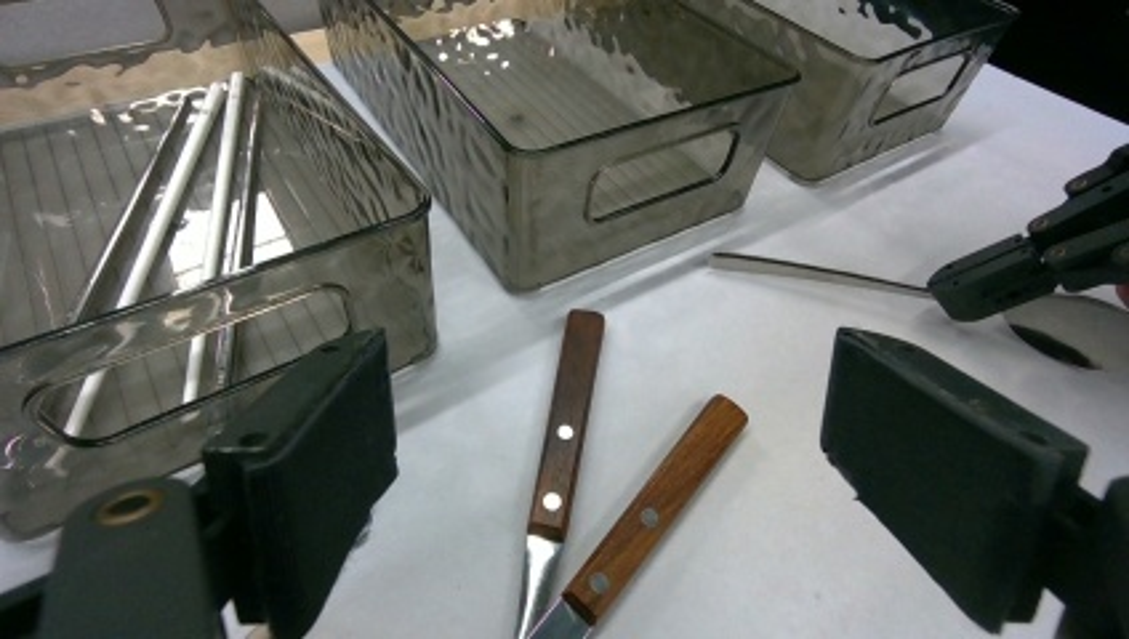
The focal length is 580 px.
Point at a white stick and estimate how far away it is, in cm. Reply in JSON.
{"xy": [222, 195], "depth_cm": 28.6}
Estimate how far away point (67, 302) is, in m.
0.24
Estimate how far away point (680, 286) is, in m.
0.28
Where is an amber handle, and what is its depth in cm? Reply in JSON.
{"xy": [597, 584], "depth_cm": 17.6}
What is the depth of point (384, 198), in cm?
22.1
